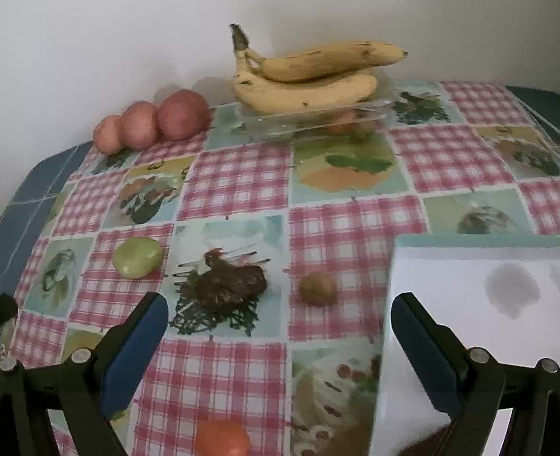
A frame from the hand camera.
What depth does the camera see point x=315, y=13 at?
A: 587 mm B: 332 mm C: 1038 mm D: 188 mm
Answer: B
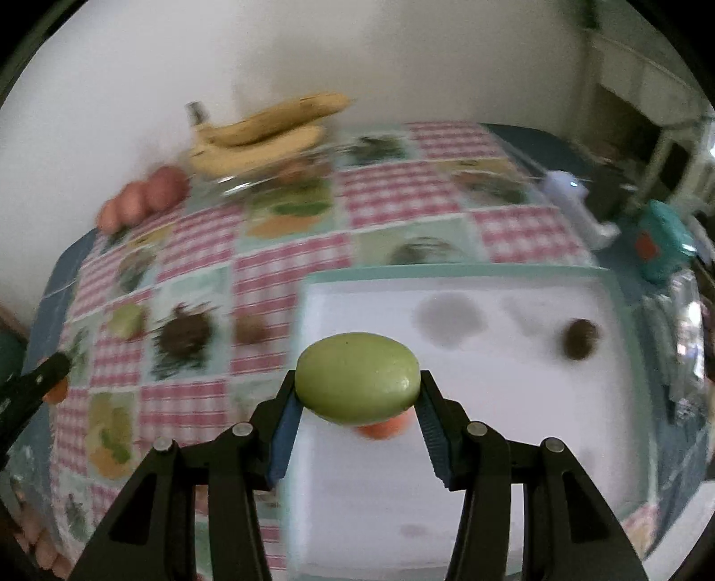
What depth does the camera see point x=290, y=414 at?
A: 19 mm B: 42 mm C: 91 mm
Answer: C
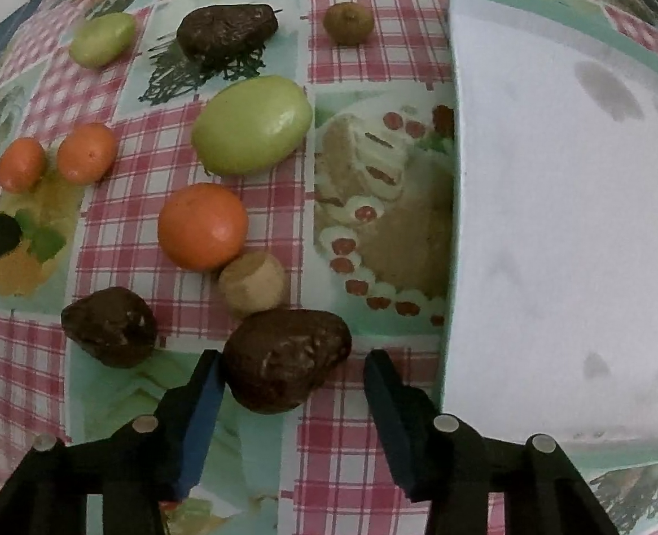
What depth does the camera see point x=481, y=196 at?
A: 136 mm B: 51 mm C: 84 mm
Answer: A
